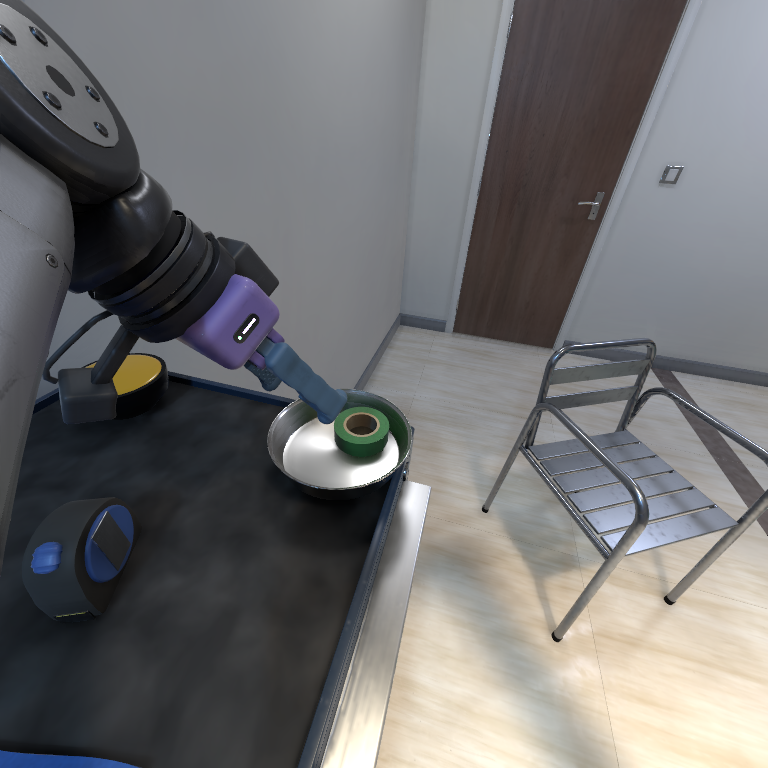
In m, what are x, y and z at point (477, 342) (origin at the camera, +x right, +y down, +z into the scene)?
(0.744, -0.330, 2.708)

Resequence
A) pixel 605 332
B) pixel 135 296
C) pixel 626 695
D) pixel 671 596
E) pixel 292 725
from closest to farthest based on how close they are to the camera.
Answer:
pixel 135 296, pixel 292 725, pixel 626 695, pixel 671 596, pixel 605 332

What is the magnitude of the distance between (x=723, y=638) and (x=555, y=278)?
2030mm

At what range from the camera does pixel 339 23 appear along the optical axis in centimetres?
101.4

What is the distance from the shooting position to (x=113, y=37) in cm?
46.0

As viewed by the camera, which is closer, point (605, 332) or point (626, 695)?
point (626, 695)

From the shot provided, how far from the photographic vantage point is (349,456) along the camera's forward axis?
0.370 m

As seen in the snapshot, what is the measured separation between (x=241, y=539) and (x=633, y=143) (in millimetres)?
2666

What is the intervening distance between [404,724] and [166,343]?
1.114 m

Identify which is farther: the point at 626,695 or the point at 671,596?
the point at 671,596

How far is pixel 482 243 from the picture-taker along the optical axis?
2.394 meters

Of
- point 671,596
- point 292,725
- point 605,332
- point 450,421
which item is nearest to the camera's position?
point 292,725

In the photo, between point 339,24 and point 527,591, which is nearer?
point 339,24

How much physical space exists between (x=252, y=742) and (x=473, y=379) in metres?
2.189

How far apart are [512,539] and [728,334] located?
2.252 metres

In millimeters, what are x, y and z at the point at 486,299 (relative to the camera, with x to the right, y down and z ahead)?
(783, -645, 2599)

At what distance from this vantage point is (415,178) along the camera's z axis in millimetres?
2286

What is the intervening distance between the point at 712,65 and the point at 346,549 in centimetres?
275.5

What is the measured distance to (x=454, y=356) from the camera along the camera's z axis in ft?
8.222

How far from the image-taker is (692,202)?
1976 mm

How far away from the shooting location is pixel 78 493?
1.079 ft

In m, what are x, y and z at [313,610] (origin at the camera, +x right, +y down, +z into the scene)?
(-0.054, 0.172, 0.258)

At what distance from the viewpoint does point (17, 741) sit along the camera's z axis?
196 mm
